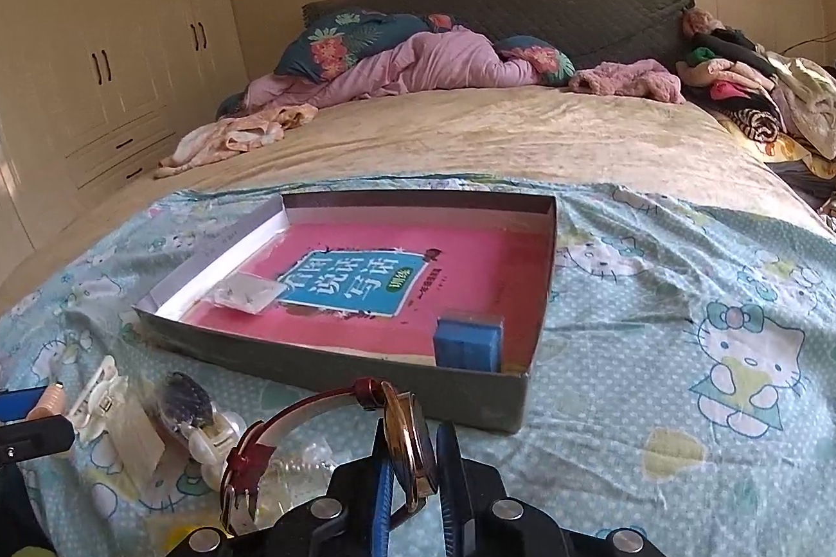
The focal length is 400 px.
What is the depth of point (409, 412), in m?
0.101
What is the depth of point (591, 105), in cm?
88.3
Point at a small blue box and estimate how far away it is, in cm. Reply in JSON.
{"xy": [470, 345], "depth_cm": 17.8}
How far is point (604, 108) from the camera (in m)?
0.855
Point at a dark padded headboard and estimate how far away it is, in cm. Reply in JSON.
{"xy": [598, 18], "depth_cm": 125.7}
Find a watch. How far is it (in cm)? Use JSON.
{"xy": [409, 444], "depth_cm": 9.4}
